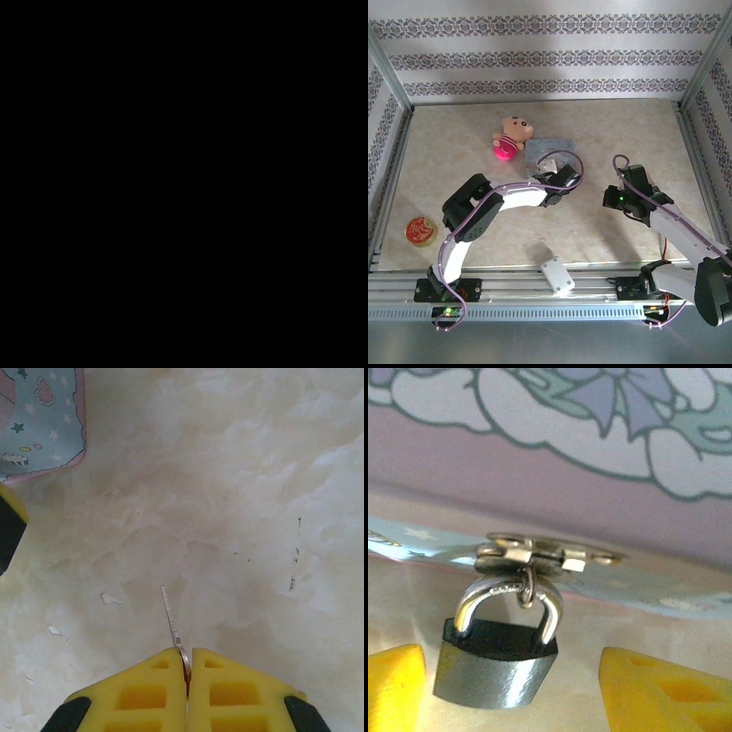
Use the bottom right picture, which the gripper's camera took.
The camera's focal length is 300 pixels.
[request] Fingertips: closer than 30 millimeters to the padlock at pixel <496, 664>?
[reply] yes
